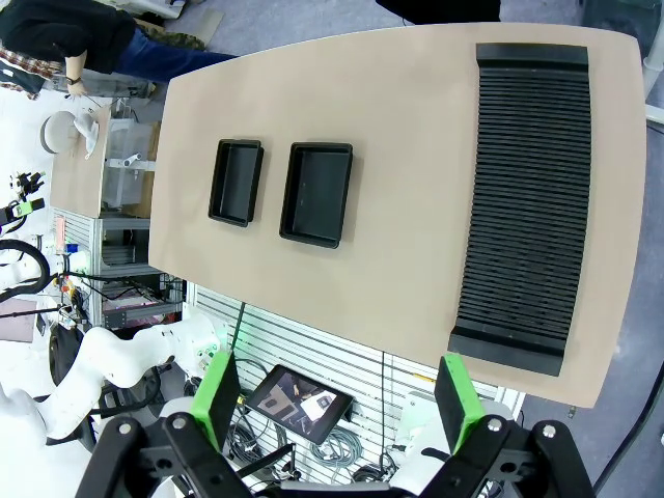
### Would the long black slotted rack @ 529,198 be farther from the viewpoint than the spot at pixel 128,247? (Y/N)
N

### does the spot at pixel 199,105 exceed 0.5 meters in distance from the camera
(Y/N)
Y

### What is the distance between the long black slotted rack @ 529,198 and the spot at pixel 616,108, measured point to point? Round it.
0.2 meters

